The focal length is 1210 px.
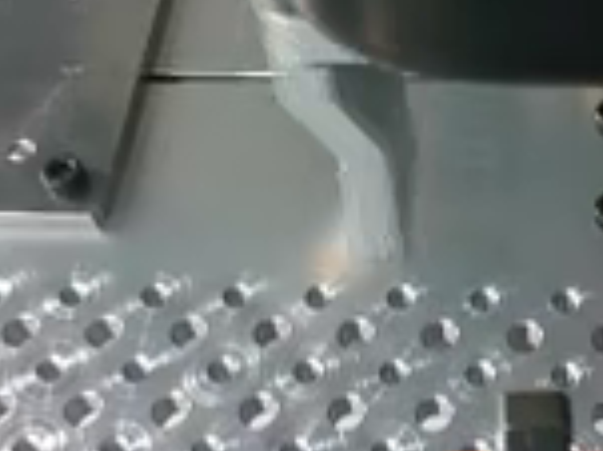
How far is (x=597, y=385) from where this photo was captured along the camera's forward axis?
0.27m

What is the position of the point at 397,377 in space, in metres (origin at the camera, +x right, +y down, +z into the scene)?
(0.022, 0.035, 0.285)

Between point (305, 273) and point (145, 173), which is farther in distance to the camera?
point (145, 173)

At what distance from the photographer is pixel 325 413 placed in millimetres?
282

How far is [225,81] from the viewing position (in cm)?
34.5

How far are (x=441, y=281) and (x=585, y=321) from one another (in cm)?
3.7

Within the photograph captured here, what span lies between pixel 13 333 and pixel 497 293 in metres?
0.12

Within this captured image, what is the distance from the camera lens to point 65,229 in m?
0.32

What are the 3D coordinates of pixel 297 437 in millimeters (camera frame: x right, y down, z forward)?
(-1, 48, 280)

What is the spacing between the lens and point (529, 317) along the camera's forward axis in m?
0.29

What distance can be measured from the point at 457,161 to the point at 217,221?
63mm

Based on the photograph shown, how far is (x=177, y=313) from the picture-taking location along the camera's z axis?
304 mm

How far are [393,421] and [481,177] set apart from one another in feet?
0.23

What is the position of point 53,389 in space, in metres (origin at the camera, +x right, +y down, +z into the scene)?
(-0.056, 0.038, 0.299)

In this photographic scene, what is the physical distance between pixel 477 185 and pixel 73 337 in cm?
10.4

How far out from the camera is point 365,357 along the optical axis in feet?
0.94

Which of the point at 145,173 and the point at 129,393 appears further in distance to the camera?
the point at 145,173

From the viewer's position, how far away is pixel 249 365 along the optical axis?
0.29 metres

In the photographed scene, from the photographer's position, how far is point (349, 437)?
27.8 cm

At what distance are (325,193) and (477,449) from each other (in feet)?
0.27
